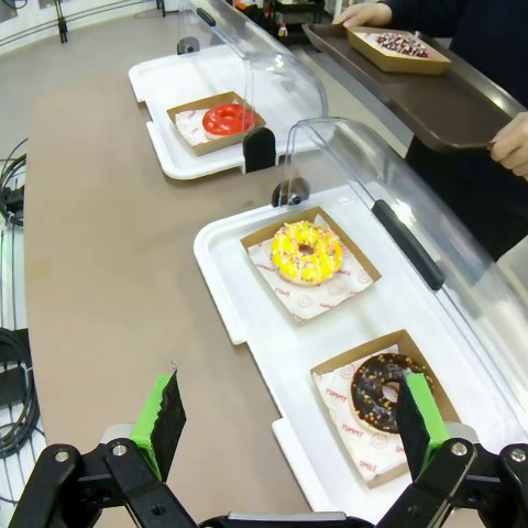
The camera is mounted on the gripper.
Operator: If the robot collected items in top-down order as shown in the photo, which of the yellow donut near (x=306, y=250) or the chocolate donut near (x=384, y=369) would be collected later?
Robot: the chocolate donut
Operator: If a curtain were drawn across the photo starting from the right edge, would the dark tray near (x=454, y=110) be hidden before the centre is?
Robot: yes
